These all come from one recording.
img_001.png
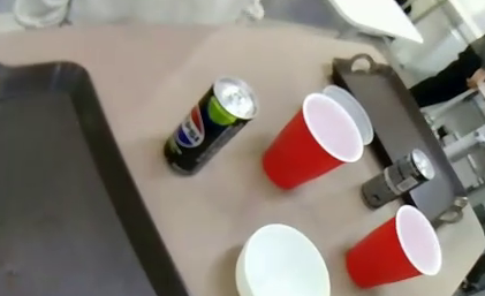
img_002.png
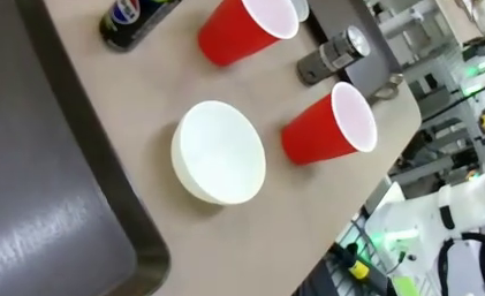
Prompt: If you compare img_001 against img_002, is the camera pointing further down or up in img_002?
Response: Down.

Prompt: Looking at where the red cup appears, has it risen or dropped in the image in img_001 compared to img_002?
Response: Dropped.

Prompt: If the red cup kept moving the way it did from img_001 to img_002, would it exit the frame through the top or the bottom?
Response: The top.

